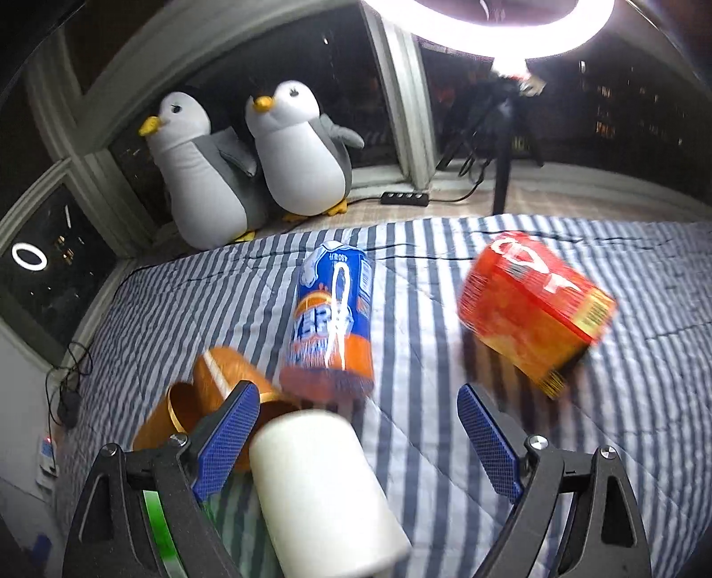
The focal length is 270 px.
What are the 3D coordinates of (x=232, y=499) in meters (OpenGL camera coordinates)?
(-0.107, -0.165, -0.173)

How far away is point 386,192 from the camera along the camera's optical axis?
39.5 centimetres

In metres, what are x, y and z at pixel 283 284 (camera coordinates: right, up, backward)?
(-0.086, 0.027, -0.312)

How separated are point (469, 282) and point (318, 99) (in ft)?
1.25

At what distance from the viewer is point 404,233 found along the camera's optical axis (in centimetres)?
31.3

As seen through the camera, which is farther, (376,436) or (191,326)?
(191,326)

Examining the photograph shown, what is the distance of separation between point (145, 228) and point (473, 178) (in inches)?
30.85

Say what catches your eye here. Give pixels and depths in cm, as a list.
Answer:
- cream cup (321, 493): 11.3 cm
- red box (536, 312): 13.5 cm

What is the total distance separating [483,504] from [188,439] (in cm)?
18.1

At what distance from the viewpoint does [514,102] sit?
0.751 feet

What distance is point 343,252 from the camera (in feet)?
0.76

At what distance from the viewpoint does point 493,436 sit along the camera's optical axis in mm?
76

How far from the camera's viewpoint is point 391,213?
1.187ft

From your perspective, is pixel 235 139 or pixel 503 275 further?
pixel 235 139

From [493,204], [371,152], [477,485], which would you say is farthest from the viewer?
[371,152]

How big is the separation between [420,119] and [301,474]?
0.43m

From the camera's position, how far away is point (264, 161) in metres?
0.34

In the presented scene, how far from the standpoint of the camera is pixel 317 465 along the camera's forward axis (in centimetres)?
12.6
